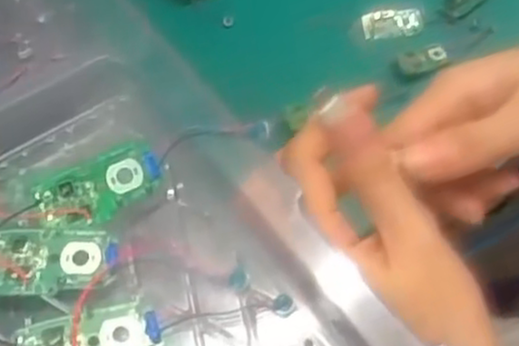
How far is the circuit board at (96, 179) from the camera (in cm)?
21.3
